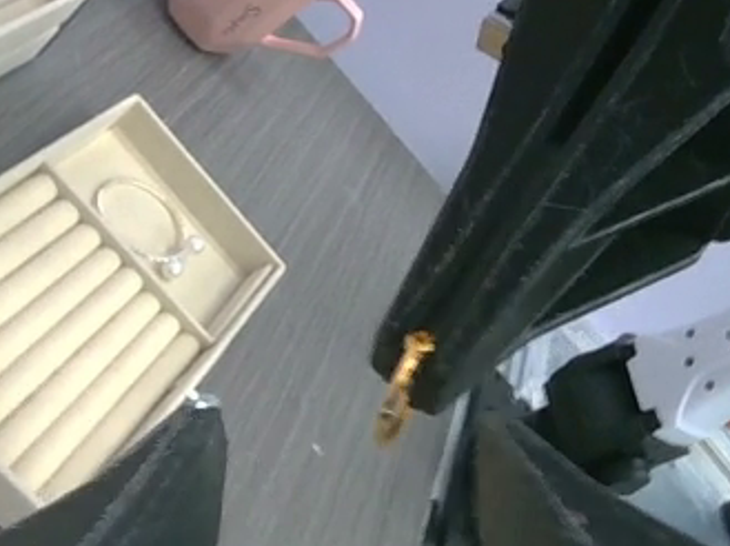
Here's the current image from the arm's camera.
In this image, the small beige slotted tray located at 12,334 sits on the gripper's left.
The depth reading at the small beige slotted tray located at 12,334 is 380 mm.
